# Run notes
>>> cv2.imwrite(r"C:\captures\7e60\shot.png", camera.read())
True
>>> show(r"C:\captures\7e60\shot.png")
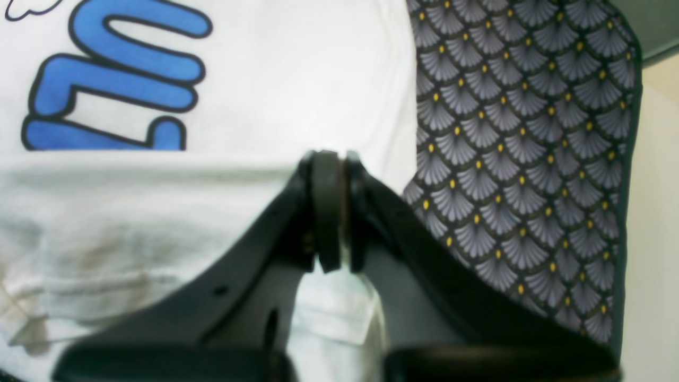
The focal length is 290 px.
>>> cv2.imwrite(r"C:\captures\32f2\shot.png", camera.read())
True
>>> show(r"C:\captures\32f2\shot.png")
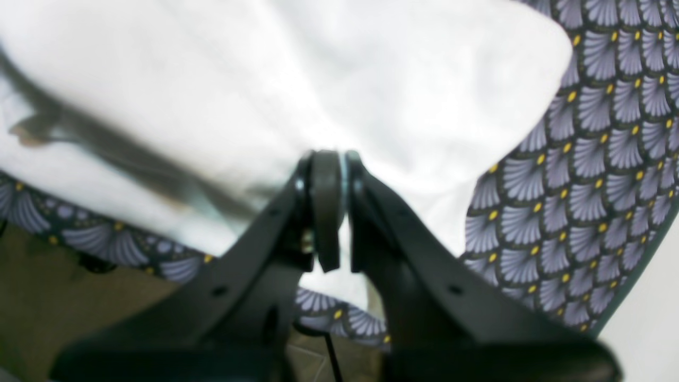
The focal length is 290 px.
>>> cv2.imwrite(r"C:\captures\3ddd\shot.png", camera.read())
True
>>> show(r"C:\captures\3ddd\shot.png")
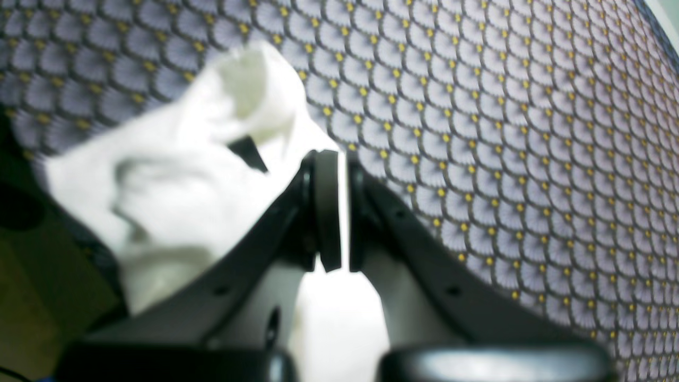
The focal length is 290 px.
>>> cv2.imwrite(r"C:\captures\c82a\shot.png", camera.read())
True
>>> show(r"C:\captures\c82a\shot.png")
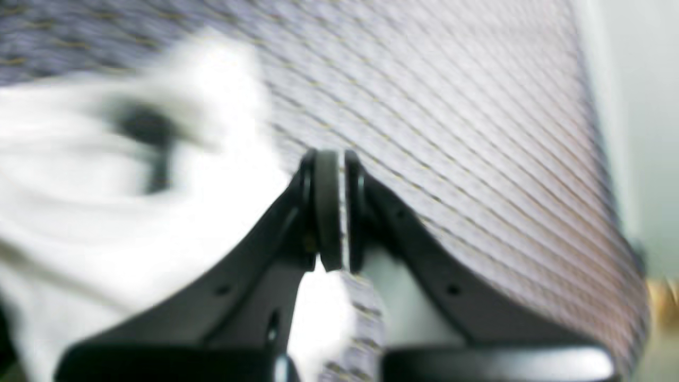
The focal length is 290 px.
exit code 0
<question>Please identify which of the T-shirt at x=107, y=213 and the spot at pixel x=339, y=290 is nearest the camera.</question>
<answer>the T-shirt at x=107, y=213</answer>
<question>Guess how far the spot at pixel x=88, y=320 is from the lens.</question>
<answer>roughly 174 mm</answer>
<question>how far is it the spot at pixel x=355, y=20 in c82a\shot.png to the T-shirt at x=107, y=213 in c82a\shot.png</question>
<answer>roughly 254 mm</answer>
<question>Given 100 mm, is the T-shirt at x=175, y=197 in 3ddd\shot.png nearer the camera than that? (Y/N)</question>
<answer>N</answer>
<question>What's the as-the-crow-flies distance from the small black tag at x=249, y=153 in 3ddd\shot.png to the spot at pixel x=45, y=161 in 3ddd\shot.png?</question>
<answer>roughly 129 mm</answer>
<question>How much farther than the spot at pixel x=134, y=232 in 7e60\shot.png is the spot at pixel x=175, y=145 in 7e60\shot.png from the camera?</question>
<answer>roughly 25 mm</answer>
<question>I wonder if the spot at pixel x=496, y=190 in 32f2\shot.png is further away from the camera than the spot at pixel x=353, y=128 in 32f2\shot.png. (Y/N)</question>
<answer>Y</answer>
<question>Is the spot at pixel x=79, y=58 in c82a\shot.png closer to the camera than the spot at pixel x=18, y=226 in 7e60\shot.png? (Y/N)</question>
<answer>N</answer>
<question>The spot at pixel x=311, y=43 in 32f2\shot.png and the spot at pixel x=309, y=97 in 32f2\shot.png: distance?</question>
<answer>roughly 22 mm</answer>
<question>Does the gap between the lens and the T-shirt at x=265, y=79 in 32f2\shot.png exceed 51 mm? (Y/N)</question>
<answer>Y</answer>
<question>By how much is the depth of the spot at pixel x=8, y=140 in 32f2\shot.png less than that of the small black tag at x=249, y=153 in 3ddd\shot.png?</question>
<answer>112 mm</answer>
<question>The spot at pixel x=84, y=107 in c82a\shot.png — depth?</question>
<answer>roughly 179 mm</answer>
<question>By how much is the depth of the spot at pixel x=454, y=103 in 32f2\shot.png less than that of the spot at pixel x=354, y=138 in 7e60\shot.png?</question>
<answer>49 mm</answer>
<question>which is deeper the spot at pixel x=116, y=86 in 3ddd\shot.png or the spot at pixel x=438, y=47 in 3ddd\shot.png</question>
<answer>the spot at pixel x=438, y=47 in 3ddd\shot.png</answer>
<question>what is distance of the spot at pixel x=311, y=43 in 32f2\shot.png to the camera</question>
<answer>roughly 123 mm</answer>
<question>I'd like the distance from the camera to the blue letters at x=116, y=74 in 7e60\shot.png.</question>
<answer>roughly 154 mm</answer>
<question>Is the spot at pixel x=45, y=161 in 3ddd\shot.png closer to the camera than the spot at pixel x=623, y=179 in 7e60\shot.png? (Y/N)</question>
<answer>Y</answer>
